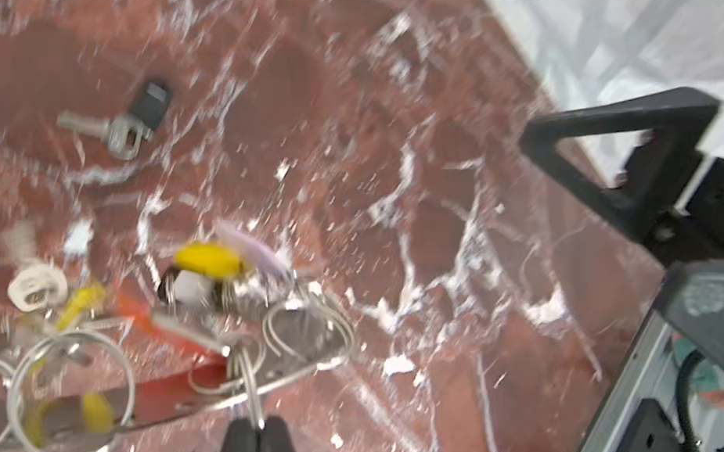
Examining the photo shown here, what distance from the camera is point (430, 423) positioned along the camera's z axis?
421mm

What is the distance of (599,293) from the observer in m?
0.606

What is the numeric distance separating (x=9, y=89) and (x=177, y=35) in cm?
13.0

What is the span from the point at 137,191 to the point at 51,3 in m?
0.138

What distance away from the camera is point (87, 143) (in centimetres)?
30.8

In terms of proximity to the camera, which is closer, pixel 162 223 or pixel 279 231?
pixel 162 223

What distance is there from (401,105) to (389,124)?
0.100 feet

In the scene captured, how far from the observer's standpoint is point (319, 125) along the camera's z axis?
435mm

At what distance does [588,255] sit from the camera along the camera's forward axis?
617 mm

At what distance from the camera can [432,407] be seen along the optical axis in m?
0.426

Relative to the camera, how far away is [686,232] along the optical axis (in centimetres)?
25.9

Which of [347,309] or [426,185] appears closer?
[347,309]

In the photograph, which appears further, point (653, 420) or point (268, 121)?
point (653, 420)

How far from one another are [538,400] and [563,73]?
0.387 m

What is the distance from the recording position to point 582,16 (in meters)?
0.672

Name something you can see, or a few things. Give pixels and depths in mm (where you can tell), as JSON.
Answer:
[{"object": "keyring", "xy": [272, 325]}, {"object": "black tag", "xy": [143, 110], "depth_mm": 335}]

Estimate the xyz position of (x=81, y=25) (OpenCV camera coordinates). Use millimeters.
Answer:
(-194, -129, 324)

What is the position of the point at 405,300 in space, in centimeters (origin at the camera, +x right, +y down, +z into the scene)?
(3.0, 5.2, 44.0)
